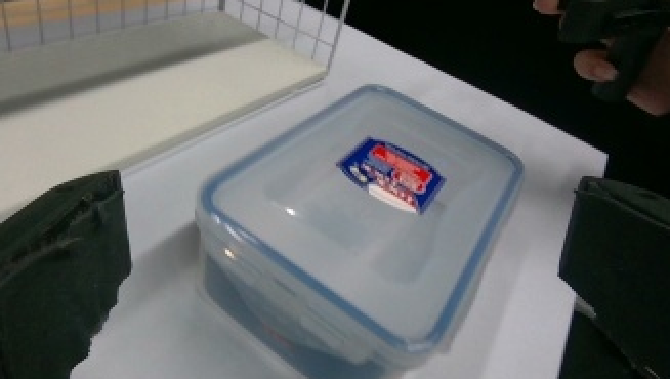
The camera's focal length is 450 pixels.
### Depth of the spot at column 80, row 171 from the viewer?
0.260 meters

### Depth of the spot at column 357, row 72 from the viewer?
0.496 meters

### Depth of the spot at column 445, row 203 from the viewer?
0.238 meters

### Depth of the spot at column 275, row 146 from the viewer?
0.236 meters

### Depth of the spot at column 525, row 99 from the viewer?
0.599 meters

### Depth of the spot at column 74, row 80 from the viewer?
0.322 meters

